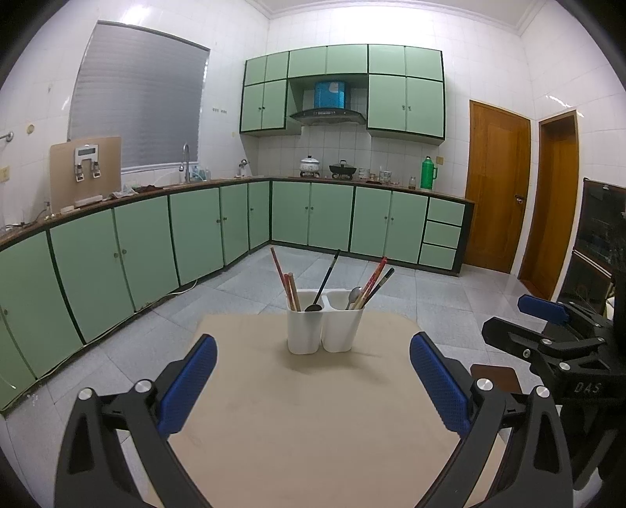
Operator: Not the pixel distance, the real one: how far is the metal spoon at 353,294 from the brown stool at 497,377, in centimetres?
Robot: 78.0 centimetres or so.
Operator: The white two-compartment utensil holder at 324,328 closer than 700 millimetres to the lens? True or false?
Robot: True.
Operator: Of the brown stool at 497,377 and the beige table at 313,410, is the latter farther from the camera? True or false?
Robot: False.
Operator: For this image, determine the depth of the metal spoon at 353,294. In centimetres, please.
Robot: I'd estimate 49.4 centimetres.
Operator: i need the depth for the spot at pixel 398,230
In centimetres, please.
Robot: I'd estimate 223.1 centimetres.
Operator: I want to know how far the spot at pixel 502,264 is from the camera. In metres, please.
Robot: 2.338 metres from the camera.
